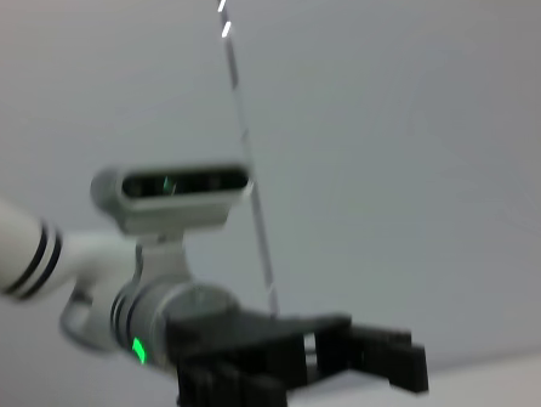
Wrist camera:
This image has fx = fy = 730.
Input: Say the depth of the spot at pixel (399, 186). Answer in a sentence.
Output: From where the picture was taken, the spot at pixel (399, 186) is about 81.8 cm away.
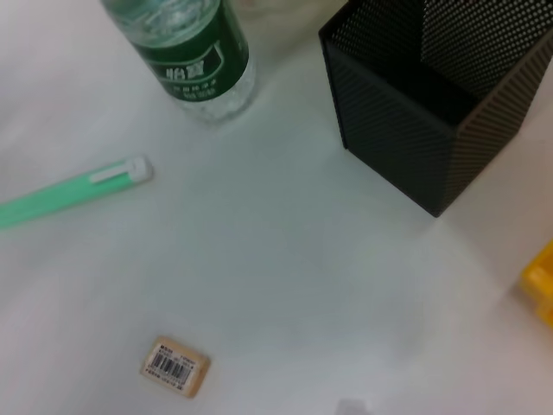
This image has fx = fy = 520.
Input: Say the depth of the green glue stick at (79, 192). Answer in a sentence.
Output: From where the picture was taken, the green glue stick at (79, 192) is about 34.0 cm away.
